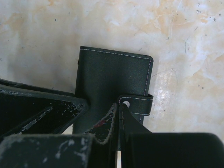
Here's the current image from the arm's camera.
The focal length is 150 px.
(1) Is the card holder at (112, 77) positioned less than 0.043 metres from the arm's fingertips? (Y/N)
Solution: Y.
